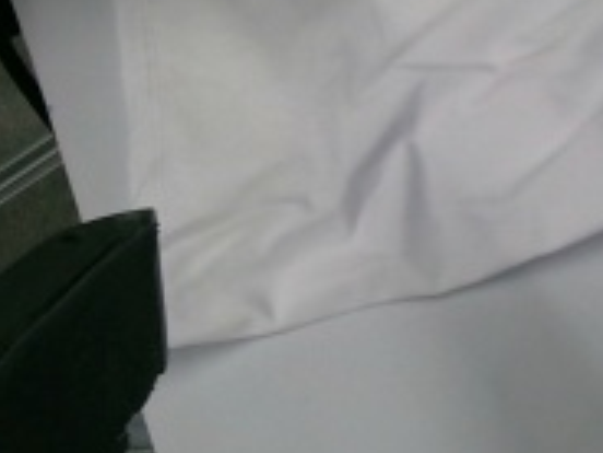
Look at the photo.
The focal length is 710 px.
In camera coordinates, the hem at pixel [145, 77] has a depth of 28.0 centimetres.
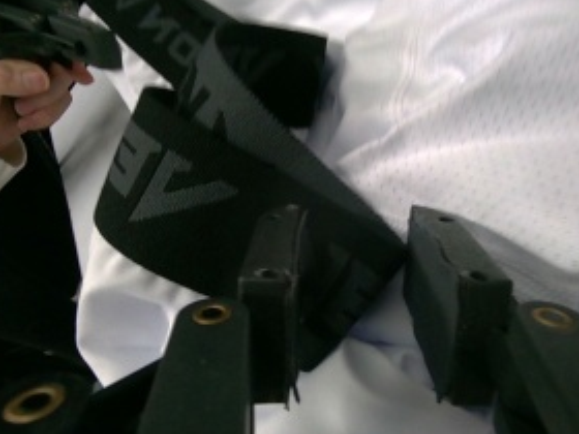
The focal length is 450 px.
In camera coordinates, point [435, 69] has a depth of 15.4 centimetres.
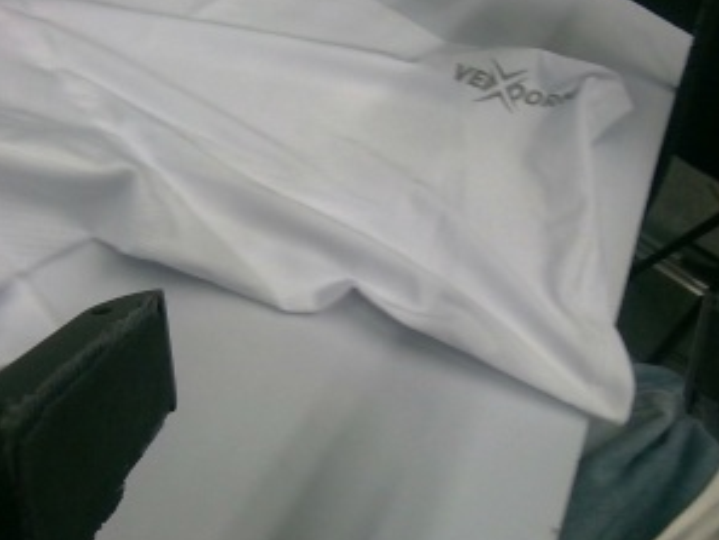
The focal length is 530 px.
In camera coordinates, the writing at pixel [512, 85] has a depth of 27.1 centimetres.
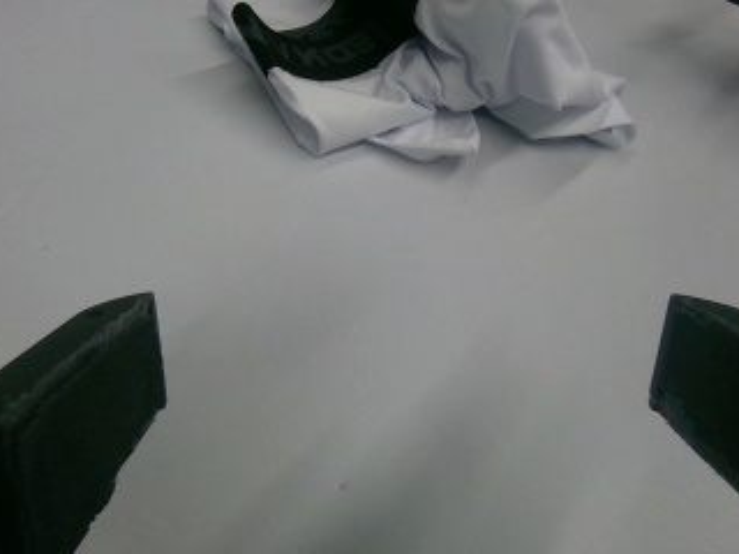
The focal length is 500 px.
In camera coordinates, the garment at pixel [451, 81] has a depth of 23.6 centimetres.
